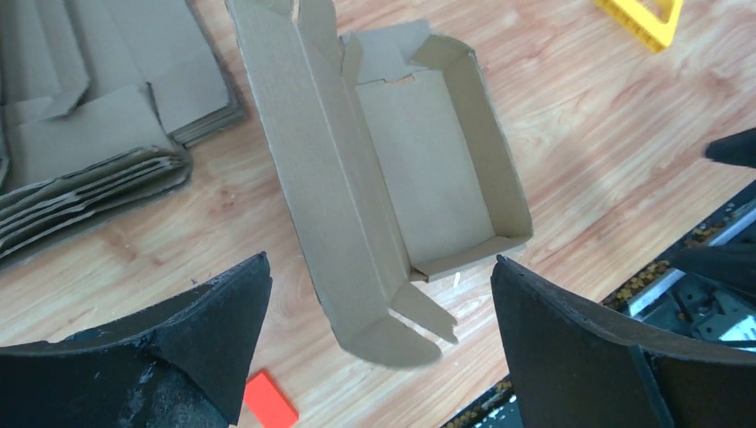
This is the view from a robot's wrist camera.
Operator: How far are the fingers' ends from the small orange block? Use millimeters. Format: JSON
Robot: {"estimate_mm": 232}
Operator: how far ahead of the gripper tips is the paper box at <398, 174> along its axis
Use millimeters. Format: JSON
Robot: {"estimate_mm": 177}
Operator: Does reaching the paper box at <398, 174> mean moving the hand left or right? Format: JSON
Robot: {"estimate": "right"}
